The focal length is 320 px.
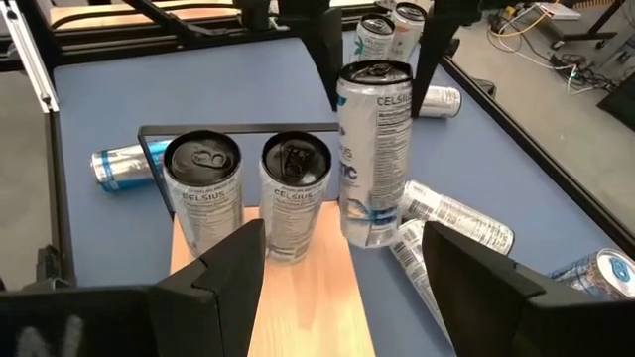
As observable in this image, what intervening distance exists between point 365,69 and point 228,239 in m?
0.175

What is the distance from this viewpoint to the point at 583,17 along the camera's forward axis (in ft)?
8.966

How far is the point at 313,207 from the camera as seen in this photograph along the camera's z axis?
25.7cm

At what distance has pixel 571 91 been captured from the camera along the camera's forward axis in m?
2.366

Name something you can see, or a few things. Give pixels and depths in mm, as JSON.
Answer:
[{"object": "held can", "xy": [374, 154], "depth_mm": 234}, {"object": "shelf", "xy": [297, 307], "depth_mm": 321}]

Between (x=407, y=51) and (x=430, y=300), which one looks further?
(x=407, y=51)

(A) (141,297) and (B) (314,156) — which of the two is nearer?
(A) (141,297)

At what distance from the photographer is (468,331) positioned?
0.080 metres

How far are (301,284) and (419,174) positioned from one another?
285 mm

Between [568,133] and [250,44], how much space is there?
7.460 feet

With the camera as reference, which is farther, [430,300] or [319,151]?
[430,300]

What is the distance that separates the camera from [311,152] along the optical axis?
0.812ft

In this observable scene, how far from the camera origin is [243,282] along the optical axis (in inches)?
3.02

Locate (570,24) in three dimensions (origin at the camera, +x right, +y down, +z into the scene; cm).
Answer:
(206.8, -128.4, 264.0)

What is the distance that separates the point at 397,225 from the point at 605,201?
213.7cm

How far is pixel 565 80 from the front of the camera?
2.439 metres

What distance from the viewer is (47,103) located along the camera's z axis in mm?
465

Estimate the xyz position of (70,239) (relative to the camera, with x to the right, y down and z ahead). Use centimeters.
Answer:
(-29.2, 7.1, 37.1)
